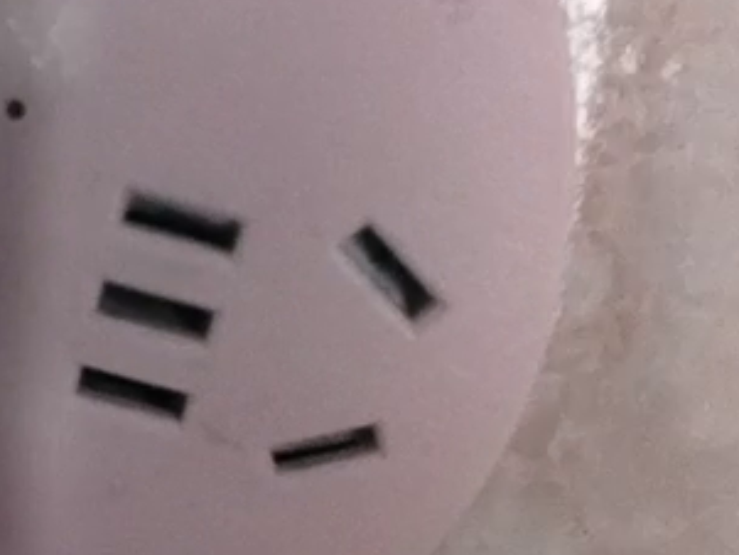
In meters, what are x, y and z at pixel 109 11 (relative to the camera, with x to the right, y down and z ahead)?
(-0.015, -0.016, 0.048)

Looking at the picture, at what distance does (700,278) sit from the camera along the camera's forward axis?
9.5cm

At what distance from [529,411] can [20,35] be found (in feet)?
0.228

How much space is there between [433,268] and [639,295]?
4.7 cm

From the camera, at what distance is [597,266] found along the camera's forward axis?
0.304ft

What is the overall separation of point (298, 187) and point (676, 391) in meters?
0.065

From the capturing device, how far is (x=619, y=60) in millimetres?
86

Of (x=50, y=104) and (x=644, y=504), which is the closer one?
(x=50, y=104)

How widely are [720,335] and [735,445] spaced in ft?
0.054

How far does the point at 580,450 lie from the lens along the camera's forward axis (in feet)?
0.328

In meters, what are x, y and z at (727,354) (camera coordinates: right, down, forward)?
(0.044, 0.009, 0.099)

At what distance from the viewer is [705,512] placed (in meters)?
0.107

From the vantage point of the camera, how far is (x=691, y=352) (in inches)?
3.87

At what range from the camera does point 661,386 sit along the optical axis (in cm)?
9.9

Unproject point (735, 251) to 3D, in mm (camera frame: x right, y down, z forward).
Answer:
(43, -3, 95)

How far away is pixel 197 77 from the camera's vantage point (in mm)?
50

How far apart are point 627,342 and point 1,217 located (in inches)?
2.77

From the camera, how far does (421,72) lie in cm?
5.2

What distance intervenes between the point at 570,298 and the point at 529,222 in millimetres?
38

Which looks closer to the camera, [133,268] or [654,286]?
[133,268]

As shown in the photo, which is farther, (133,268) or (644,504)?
(644,504)
